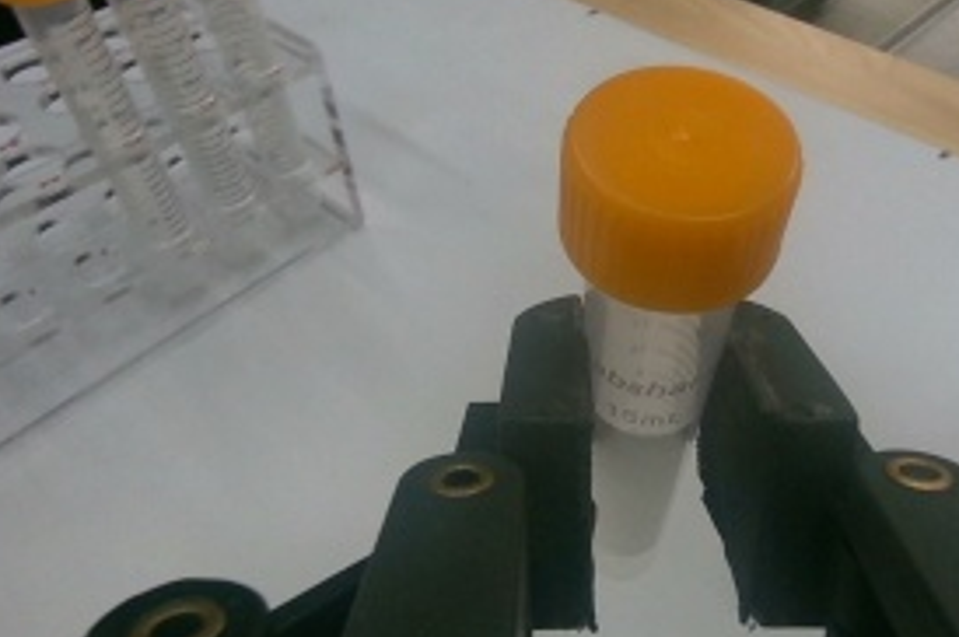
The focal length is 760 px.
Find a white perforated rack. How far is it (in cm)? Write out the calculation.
Position in the image: (5, 309)
Opposite edges: (20, 42), (133, 358)
Size in the image = sqrt((133 - 20)^2 + (358 - 42)^2) = 336 px
True size ≈ 10.8 cm
Depth = focal length * true size / size in the image = 760 * 10.8 / 336 = 24.4 cm
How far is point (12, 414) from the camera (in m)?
0.237
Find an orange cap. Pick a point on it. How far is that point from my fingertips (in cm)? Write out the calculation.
Where the fingertips would meet: pixel (650, 415), depth ≈ 11.2 cm
Orange cap: pixel (680, 152), depth ≈ 6.1 cm
Forward = object depth - fingertip depth = 6.1 - 11.2 = -5.1 cm
Right of the fingertips ≈ -0.2 cm
Down from the fingertips ≈ -2.4 cm
Total distance = sqrt(forward^2 + right^2 + down^2) = sqrt((-5.1)^2 + (-0.2)^2 + (-2.4)^2) = 5.6 cm
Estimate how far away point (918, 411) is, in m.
0.245
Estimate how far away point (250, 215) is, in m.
0.266
